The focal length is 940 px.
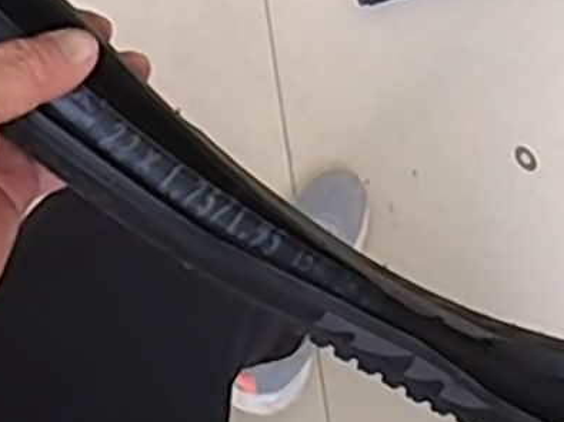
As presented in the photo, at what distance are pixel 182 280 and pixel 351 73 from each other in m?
0.65

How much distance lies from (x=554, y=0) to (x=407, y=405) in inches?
21.19

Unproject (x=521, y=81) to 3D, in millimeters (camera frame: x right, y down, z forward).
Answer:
(290, -156, 1105)

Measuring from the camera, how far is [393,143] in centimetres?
110.6

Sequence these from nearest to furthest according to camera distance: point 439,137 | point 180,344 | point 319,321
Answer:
point 319,321, point 180,344, point 439,137

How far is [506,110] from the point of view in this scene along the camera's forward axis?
1.10 meters

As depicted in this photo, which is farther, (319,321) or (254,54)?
(254,54)

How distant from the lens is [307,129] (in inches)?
43.95

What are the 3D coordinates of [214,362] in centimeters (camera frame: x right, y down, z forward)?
(-3.8, 8.8, 55.4)

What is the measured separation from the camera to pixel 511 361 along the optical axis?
1.123 ft

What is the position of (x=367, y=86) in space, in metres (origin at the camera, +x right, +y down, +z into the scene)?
(0.105, -0.152, 1.137)

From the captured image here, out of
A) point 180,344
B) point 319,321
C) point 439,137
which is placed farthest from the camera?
point 439,137

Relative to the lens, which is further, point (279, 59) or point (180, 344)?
point (279, 59)

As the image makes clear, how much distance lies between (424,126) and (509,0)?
200 millimetres

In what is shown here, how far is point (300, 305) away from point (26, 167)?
12.5 centimetres

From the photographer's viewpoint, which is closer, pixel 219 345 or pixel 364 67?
pixel 219 345

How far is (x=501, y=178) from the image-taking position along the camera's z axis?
107.1 cm

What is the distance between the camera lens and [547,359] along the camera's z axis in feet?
1.10

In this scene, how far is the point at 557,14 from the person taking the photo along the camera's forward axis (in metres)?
1.13

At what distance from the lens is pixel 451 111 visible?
1.11m

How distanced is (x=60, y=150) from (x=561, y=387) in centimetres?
20.6

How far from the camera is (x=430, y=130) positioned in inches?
43.52

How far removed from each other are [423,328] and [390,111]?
788mm
